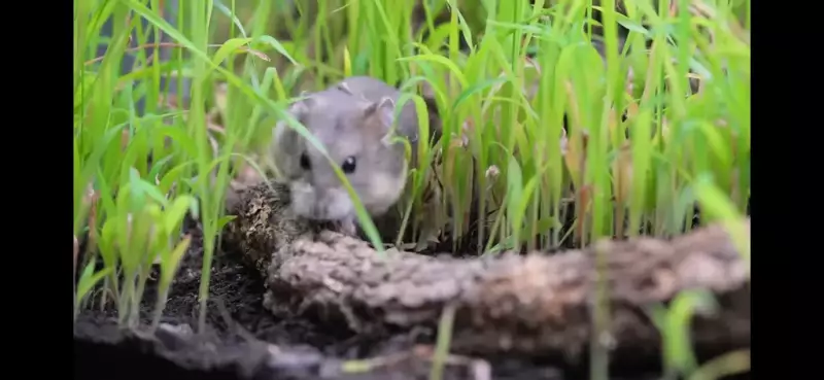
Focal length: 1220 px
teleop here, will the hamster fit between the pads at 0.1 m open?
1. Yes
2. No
1.

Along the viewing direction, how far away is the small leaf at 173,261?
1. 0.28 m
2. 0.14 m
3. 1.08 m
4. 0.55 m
4.

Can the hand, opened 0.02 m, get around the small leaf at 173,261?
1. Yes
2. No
1.

